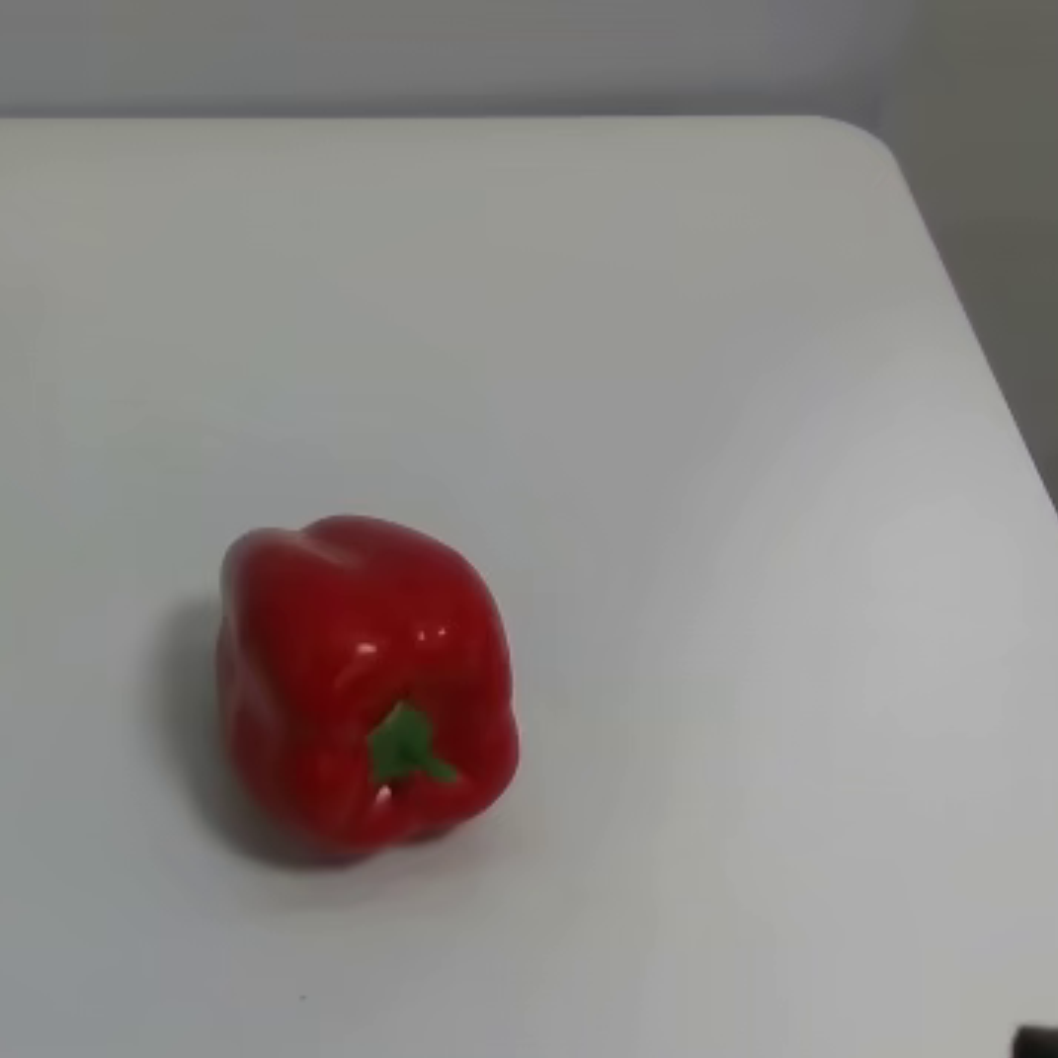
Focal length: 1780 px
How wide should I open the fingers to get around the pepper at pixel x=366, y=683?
7.2 cm
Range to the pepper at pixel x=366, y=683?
42.4 cm
